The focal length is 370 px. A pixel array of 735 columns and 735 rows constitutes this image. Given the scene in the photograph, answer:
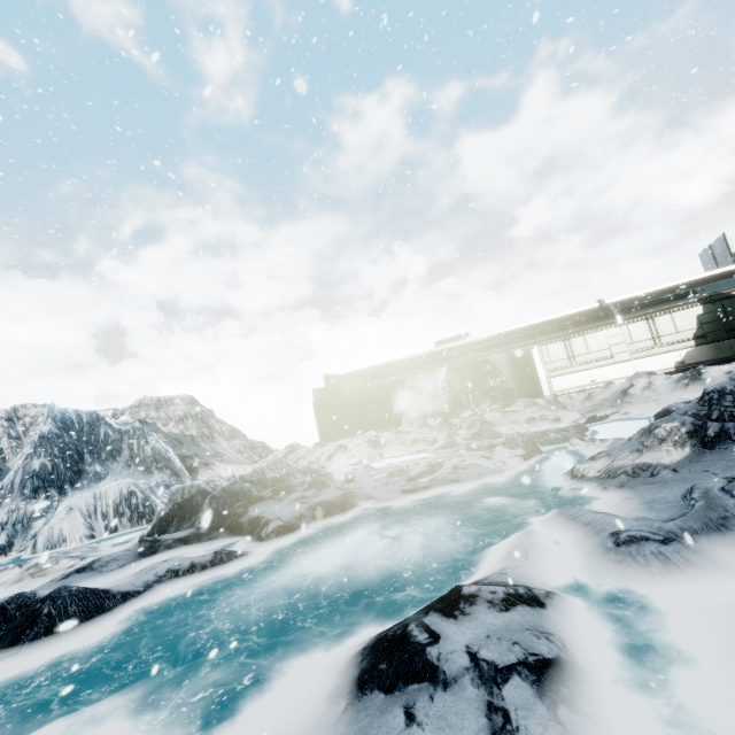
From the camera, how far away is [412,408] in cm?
2191

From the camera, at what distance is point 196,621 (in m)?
4.24

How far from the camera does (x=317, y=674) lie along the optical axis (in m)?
2.54

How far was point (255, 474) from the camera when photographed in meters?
8.86

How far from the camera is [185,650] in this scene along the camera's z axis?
12.0 ft

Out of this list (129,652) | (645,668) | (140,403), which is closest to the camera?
(645,668)

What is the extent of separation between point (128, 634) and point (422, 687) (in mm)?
3808

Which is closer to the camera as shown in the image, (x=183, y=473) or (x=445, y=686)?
(x=445, y=686)

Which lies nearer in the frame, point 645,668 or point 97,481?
point 645,668

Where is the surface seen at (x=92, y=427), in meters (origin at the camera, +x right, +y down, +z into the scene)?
(-12.42, 2.72, 16.59)

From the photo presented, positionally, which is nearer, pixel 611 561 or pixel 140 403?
pixel 611 561

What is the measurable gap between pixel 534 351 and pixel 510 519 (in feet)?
53.3

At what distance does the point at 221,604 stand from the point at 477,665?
3787 mm

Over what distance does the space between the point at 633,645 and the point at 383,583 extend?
2.43m

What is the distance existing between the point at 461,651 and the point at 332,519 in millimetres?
4810

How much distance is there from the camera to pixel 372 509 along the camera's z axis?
688 centimetres

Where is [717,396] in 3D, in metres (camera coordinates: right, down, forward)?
(4.70, 0.39, 4.94)

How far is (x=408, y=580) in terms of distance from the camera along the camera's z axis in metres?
4.15

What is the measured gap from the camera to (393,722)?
5.85 feet

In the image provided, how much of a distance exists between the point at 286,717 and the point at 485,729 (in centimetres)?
126

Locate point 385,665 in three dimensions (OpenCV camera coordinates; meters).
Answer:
(0.10, 1.72, 2.13)

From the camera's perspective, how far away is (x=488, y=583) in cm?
281

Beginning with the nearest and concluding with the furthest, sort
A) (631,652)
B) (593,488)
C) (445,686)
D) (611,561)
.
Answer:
(445,686)
(631,652)
(611,561)
(593,488)
